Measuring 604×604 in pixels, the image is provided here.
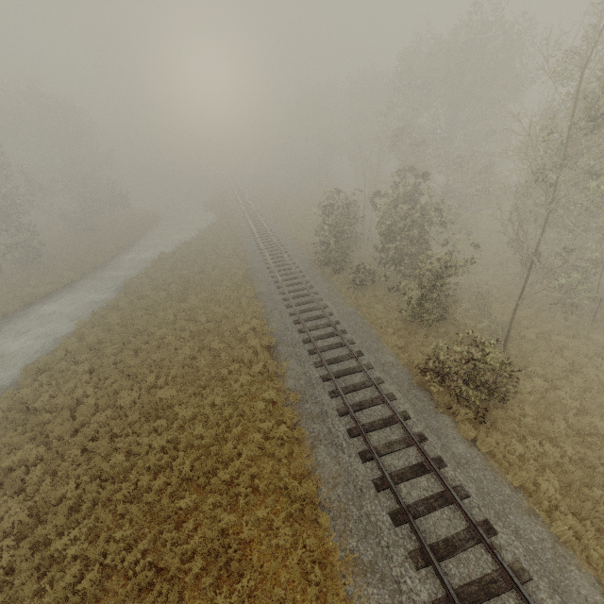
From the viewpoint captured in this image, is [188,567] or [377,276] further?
[377,276]

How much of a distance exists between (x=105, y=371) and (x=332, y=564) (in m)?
14.3

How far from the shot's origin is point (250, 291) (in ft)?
73.2

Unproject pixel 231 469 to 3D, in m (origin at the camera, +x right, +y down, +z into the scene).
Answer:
(-2.50, 5.95, 10.73)

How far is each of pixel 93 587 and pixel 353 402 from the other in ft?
30.8

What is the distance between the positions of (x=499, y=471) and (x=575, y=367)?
713 centimetres

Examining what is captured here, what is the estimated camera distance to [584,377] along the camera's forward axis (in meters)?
13.0

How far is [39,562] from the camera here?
8.95 metres

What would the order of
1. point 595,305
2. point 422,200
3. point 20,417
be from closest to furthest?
point 20,417, point 595,305, point 422,200

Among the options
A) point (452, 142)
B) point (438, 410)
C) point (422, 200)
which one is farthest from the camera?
point (422, 200)

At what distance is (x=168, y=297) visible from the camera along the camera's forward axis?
22875 mm

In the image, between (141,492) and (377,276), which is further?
(377,276)

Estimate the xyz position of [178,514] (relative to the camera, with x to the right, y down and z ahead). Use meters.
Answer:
(-4.02, 6.95, 9.86)

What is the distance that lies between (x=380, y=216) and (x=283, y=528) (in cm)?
1620

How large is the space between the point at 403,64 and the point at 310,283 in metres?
21.6

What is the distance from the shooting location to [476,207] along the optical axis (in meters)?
25.8

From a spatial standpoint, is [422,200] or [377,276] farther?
[422,200]

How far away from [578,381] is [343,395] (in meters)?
9.86

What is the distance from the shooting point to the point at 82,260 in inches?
1266

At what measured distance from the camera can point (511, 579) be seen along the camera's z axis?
7.23 meters
